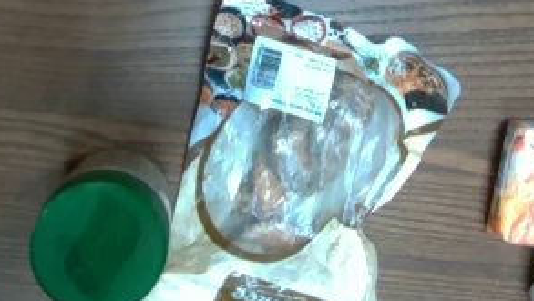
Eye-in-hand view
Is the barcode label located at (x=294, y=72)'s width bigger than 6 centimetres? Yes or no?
no
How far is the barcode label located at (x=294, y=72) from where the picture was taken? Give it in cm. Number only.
34.0
